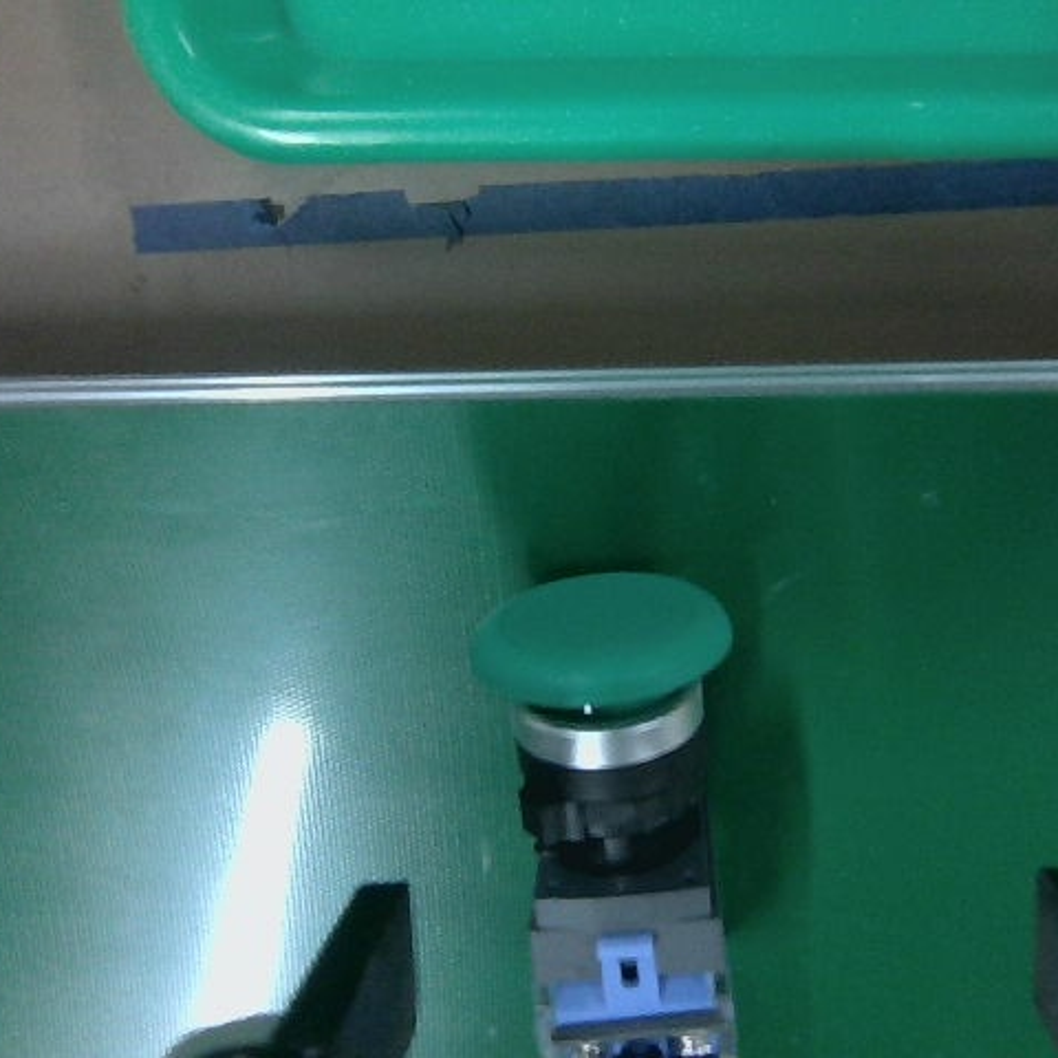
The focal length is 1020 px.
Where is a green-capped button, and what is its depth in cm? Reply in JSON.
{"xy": [605, 640], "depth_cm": 15.3}
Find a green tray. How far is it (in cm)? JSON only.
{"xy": [287, 78], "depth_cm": 19.6}
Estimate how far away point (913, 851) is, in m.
0.182
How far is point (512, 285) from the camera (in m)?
0.222
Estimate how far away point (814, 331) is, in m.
0.224
